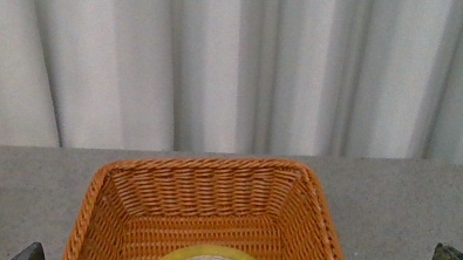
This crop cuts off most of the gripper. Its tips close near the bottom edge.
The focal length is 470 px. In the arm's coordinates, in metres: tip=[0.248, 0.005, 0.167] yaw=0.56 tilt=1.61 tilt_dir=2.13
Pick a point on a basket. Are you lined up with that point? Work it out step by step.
Basket: at (149, 209)
Where the gripper would land if it went straight down: below the image
Gap right in the image ≈ -0.063 m
Gap up in the image ≈ 0.371 m
Image right, in the arm's axes = (cos(yaw), sin(yaw)) = (cos(0.56), sin(0.56)) = (0.847, 0.531)
Image up, in the arm's axes = (-sin(yaw), cos(yaw)) = (-0.531, 0.847)
Move = gap right * image right + gap up * image up = -0.063 * (0.847, 0.531) + 0.371 * (-0.531, 0.847) = (-0.250, 0.281) m
Target = tip + move = (0.248, 0.005) + (-0.250, 0.281) = (-0.002, 0.286) m
Distance to move = sqrt((-0.250)^2 + 0.281^2) = 0.376 m
Lined up (within 0.02 m)? 0.376 >= 0.02, so no
